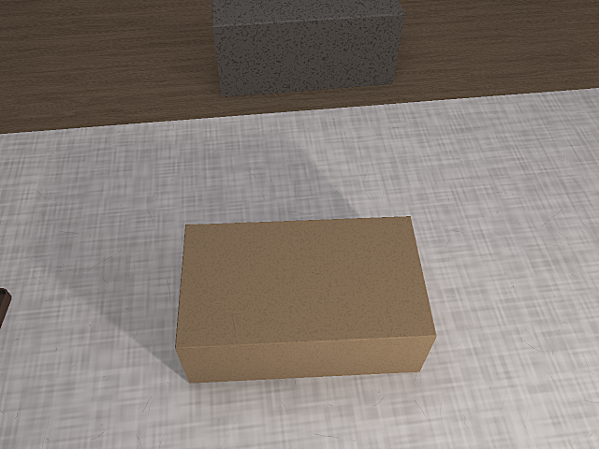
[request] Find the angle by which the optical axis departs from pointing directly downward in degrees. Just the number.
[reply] 36
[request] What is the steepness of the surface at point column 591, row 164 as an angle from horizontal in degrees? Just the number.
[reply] 0
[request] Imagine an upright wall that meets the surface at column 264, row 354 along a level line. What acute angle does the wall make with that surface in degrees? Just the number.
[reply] 0
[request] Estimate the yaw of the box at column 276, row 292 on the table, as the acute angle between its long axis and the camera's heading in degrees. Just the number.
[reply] 86
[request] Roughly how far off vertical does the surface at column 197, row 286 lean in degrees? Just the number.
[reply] 90
